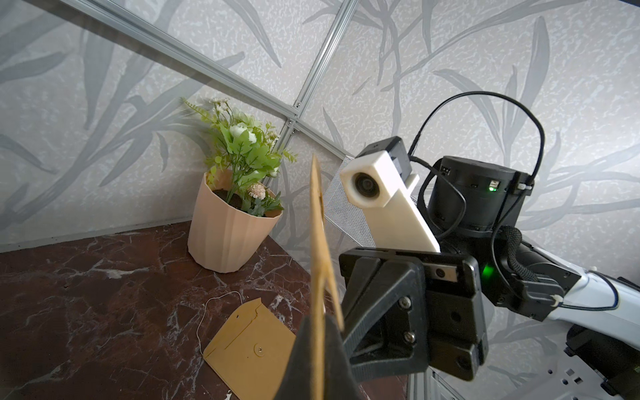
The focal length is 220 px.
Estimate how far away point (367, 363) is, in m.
0.13
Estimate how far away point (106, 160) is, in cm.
43.9
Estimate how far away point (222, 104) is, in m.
0.53
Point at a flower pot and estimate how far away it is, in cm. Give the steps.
Position in the image: (227, 234)
Endpoints: (193, 214), (258, 246)
Apparent span = sqrt((258 - 193)**2 + (246 - 214)**2) = 72 px
Real span ~ 16.2 cm
Distance = focal length * real span / apparent span = 220 * 16.2 / 72 = 49.5 cm
